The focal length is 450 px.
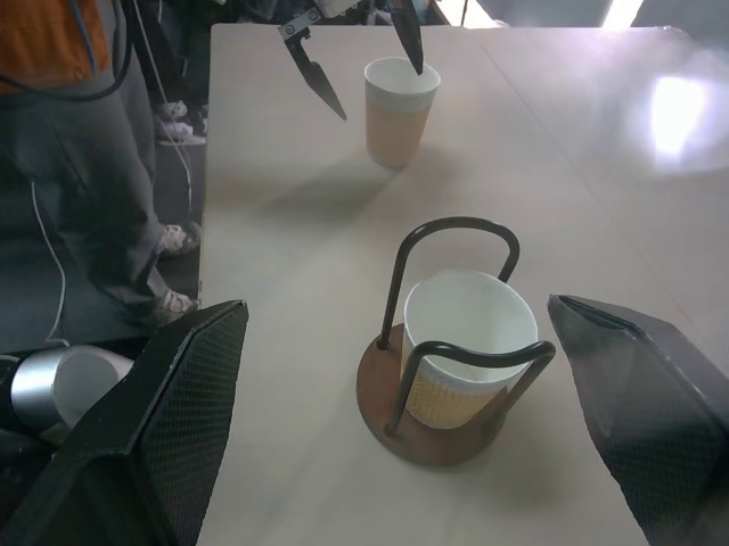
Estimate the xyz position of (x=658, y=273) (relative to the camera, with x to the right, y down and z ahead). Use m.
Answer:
(0.269, 0.001, 0.399)

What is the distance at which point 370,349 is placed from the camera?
0.322 meters

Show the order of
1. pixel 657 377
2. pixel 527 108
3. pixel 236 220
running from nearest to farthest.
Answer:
pixel 657 377 < pixel 236 220 < pixel 527 108

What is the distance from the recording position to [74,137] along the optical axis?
650 mm

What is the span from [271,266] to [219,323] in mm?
297

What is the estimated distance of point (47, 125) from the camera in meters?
0.621

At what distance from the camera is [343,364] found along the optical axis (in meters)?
0.324

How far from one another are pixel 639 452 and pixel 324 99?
0.332 metres

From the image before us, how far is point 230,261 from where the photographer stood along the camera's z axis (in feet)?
1.243

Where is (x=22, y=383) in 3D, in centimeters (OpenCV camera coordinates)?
(-27.1, 9.0, 35.9)

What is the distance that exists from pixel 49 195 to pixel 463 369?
2.536 ft

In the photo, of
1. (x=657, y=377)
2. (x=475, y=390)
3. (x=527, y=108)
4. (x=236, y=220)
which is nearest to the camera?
(x=657, y=377)

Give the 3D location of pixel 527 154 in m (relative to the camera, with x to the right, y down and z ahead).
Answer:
(0.188, -0.132, 0.498)

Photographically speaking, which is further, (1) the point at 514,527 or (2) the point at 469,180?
(2) the point at 469,180

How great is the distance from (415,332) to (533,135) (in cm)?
38.0

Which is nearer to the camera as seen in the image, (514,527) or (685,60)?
(514,527)

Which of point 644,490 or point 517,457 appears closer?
point 644,490

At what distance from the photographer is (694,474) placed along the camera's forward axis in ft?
0.200

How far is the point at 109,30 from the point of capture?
0.609 meters

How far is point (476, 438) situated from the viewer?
0.289 metres

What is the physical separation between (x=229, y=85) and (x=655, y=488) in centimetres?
58.2

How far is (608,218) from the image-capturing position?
43.9cm

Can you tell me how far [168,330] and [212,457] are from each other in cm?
2.4
